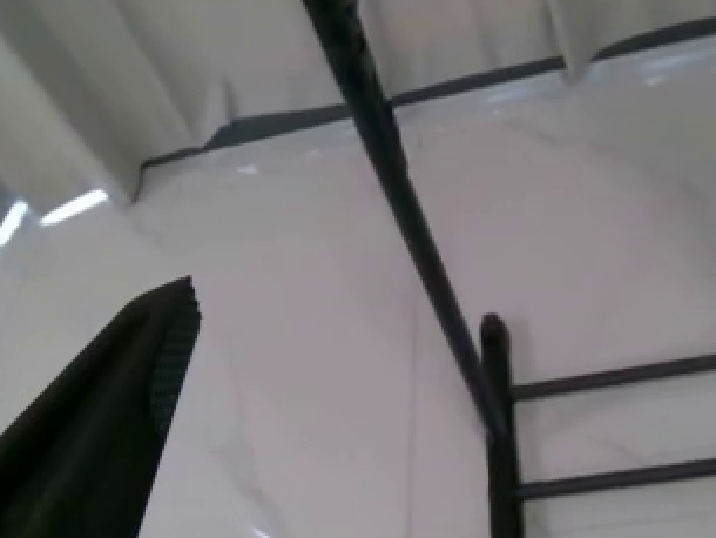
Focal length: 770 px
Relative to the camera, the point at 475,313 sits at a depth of 3.6 feet.
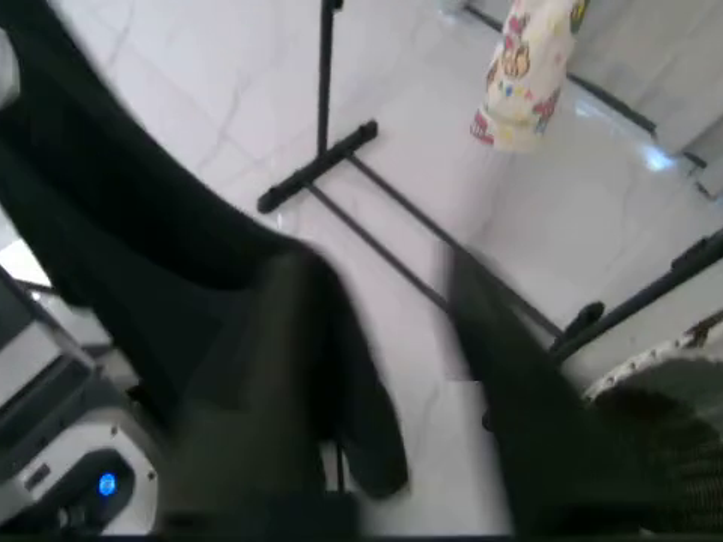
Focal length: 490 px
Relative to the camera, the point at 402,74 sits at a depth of 4.7 feet.
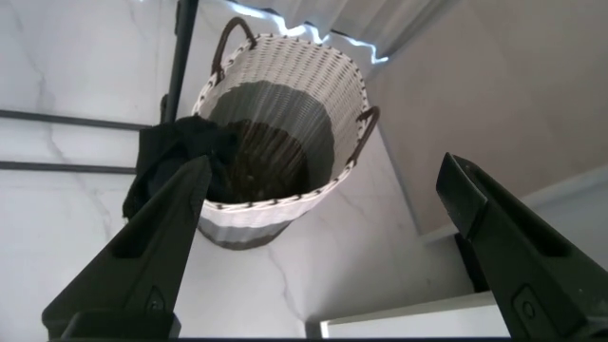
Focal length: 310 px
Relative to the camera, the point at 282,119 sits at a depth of 3.0 feet.
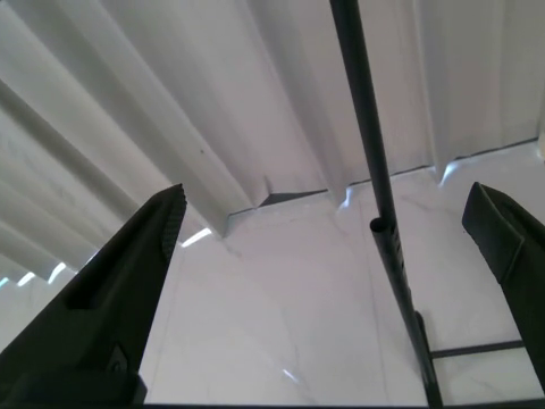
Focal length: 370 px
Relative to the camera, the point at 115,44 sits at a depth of 3.6 feet.
